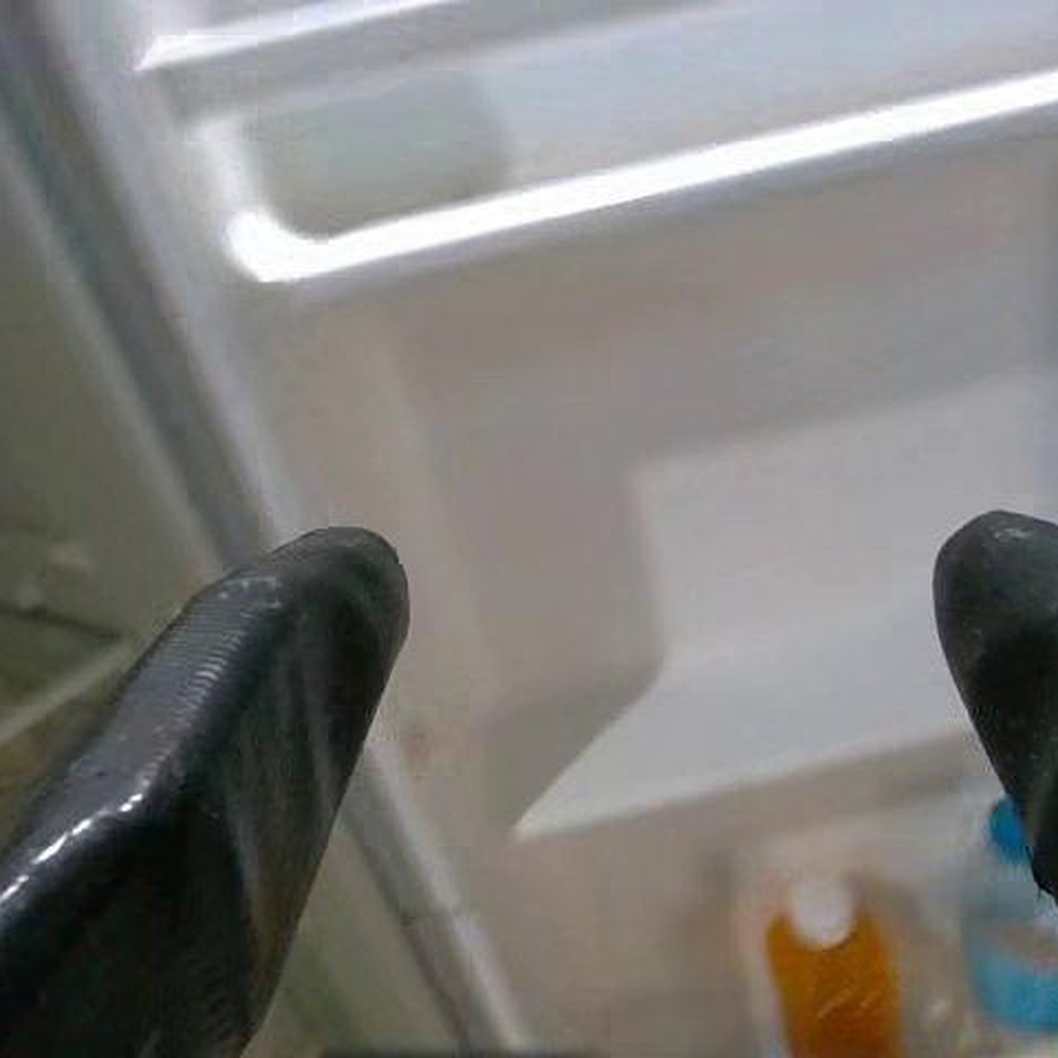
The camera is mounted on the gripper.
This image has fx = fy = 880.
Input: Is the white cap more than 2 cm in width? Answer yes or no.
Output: Yes
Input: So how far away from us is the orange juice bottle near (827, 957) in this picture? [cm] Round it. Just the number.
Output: 44
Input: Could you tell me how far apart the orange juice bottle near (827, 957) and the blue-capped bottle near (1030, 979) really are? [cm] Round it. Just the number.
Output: 11
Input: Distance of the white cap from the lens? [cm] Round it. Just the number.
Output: 46
